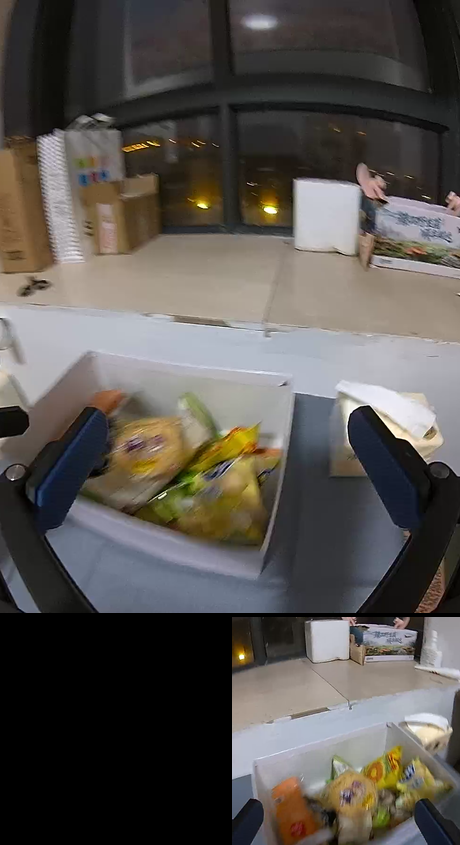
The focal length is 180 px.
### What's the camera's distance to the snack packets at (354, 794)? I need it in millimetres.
269

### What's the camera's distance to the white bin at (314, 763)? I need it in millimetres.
342

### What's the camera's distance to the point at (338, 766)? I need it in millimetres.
350

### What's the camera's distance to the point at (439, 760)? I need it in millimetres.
453

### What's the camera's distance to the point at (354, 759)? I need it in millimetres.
390

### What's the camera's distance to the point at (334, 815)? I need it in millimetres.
274

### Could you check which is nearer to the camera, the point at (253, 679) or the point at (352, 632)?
point at (253, 679)

